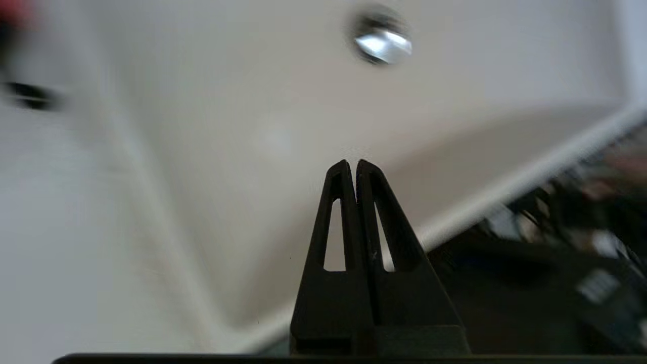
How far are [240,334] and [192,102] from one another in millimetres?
201

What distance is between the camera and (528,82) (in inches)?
18.34

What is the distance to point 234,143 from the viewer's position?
1.024 ft

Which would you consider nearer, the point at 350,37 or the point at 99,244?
the point at 99,244

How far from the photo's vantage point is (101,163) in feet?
0.830

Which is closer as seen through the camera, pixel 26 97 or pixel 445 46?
pixel 26 97

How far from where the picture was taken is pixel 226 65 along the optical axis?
31.2cm

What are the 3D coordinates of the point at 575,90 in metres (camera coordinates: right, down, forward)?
(0.365, -0.139, 0.463)

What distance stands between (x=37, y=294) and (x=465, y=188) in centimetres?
38.0

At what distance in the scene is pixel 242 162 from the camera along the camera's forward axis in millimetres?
314

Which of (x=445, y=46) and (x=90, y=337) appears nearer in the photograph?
(x=90, y=337)

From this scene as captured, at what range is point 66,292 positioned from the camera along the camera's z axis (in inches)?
9.51

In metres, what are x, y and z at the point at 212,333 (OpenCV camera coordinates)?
(-0.076, 0.102, 0.224)

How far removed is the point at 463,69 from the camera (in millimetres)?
428

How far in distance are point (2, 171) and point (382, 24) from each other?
0.377 m

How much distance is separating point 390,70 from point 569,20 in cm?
27.4

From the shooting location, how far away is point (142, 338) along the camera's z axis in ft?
0.860

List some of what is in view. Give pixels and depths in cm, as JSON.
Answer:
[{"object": "chrome drain plug", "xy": [383, 40], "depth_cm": 38.1}]
